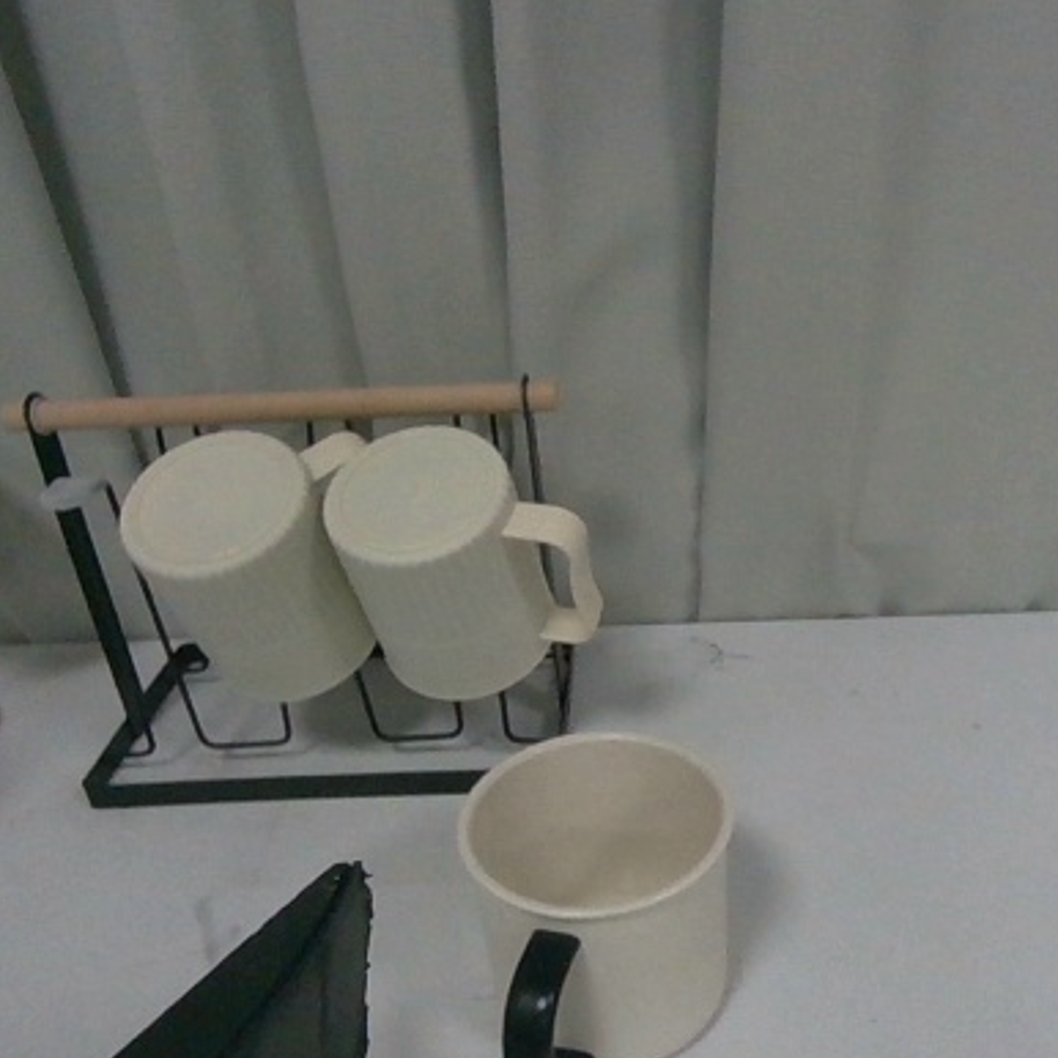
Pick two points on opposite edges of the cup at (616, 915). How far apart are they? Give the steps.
True size: about 7.8 cm
Endpoints: (489, 941), (723, 895)
Size in the image = sqrt((723 - 489)^2 + (941 - 895)^2) = 238 px
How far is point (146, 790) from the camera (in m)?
0.517
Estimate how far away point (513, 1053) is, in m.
0.318
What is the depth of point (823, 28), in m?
0.452
